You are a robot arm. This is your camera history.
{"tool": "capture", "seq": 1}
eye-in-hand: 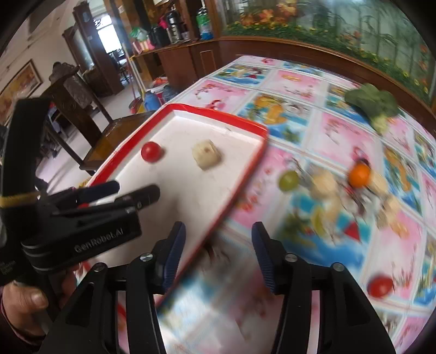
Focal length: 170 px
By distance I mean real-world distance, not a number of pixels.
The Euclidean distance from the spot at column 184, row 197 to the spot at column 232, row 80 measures 32.0 centimeters.
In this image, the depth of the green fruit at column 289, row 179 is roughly 17.6 centimeters.
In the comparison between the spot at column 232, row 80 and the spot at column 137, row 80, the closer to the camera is the spot at column 232, row 80.
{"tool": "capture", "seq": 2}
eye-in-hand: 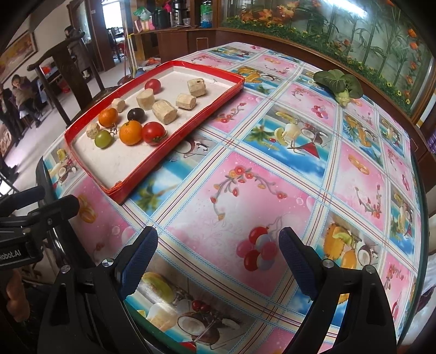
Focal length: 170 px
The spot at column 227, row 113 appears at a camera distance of 24.8 centimeters.
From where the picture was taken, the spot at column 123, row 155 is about 19.7 centimeters away.
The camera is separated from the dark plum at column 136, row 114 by 21.5 centimeters.
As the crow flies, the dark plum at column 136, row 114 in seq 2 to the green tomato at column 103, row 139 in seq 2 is 6.1 centimeters.
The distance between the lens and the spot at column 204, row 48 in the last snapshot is 111.8 centimeters.
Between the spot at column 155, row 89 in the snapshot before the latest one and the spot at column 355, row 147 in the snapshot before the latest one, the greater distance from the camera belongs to the spot at column 155, row 89 in the snapshot before the latest one.
